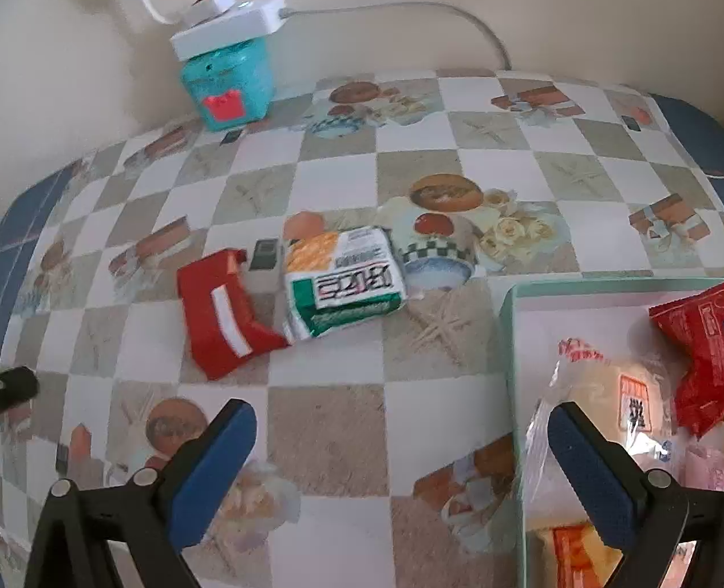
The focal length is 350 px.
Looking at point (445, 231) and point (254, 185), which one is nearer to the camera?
point (445, 231)

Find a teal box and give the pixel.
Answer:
[230,82]

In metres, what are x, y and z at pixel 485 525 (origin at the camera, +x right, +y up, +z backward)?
(0.060, -0.118, -0.142)

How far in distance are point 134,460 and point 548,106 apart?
1.551ft

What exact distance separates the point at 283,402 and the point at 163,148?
34.0cm

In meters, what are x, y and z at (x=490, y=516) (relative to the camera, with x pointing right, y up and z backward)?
(0.062, -0.114, -0.144)

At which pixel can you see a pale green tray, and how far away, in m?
[510, 354], 0.160 m

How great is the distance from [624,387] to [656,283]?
97 mm

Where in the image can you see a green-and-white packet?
(344, 288)

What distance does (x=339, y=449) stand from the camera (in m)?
0.17

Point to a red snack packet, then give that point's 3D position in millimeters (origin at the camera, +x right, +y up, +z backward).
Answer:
[224,317], at (-79, -13, -190)

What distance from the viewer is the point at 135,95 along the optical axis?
0.34 metres

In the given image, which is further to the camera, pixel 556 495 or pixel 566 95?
pixel 566 95

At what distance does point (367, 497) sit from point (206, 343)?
0.394 ft

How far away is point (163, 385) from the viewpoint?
204 mm

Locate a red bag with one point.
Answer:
[716, 354]

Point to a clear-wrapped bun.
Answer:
(630, 394)

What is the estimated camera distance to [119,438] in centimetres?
18.8

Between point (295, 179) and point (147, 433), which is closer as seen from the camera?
point (147, 433)

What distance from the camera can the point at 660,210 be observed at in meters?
0.21

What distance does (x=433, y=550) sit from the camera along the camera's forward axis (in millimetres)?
140

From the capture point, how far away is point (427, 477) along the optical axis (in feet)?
0.52

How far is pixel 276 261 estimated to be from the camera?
236mm
